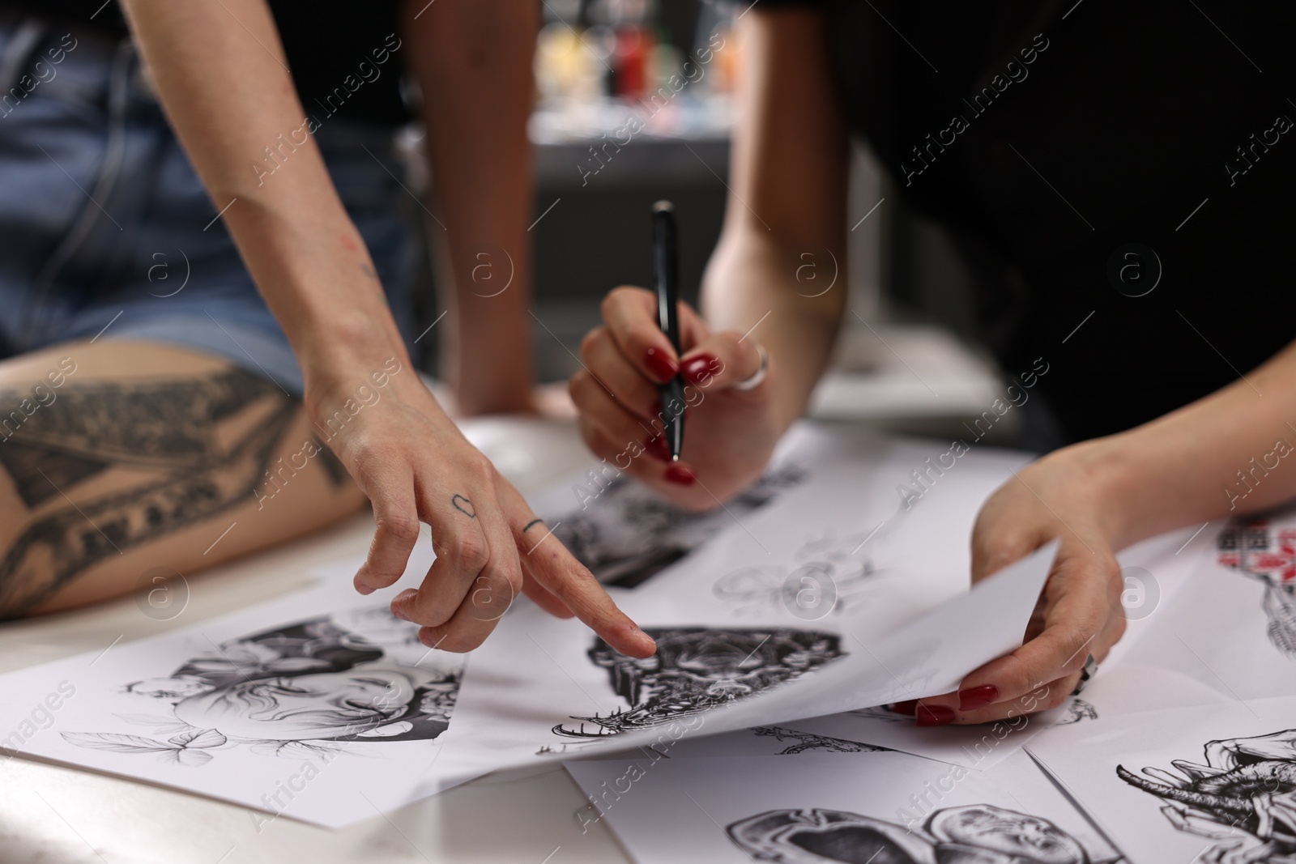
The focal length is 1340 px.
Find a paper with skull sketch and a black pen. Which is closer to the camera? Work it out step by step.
Paper with skull sketch: pixel (714, 673), depth ≈ 57.7 cm
Black pen: pixel (667, 320), depth ≈ 67.4 cm
Compare the depths: 57.7 < 67.4
Closer: paper with skull sketch
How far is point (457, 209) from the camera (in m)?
0.994
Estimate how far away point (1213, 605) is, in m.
0.616
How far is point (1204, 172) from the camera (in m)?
0.771
